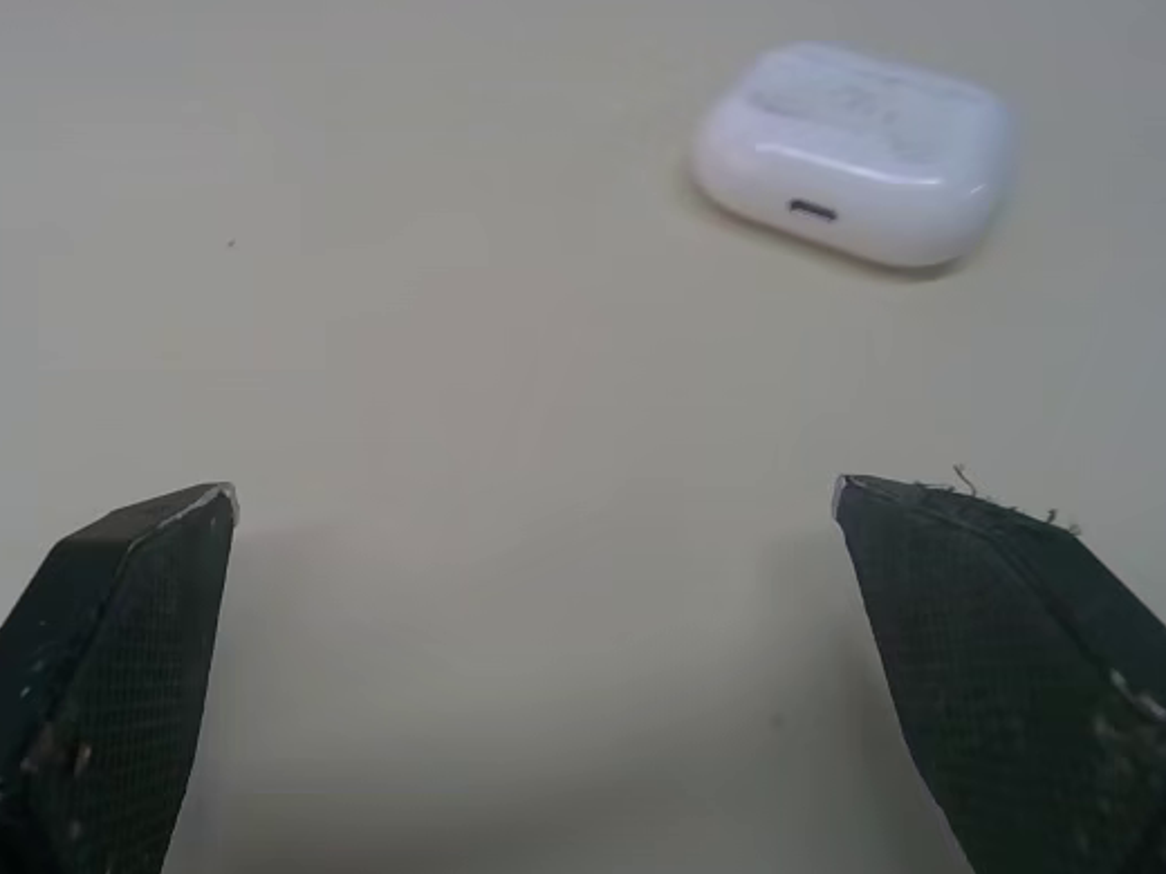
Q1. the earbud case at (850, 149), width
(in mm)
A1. 52 mm

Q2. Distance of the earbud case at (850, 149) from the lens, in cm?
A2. 14.6 cm

